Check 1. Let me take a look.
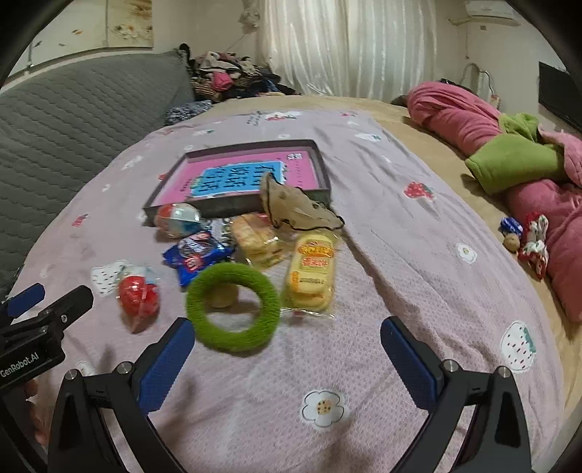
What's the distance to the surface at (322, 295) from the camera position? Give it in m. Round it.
0.19
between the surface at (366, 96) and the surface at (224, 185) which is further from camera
surface at (366, 96)
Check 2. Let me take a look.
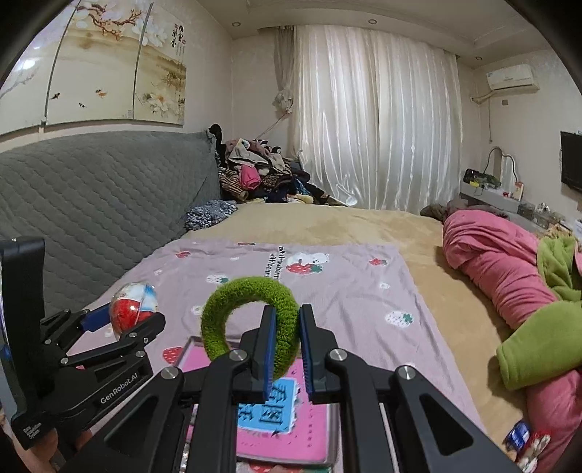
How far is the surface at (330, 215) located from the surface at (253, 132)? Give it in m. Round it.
1.70
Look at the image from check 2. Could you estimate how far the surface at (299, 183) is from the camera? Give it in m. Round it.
1.96
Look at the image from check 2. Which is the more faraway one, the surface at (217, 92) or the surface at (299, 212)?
surface at (217, 92)
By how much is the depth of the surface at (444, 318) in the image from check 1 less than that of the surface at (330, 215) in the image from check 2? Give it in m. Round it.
1.16
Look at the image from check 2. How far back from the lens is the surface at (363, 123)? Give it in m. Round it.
2.08
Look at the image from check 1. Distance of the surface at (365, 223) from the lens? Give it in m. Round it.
0.28
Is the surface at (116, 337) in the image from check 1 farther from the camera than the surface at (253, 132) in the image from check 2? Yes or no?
No.
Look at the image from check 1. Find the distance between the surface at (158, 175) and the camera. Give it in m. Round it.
0.45
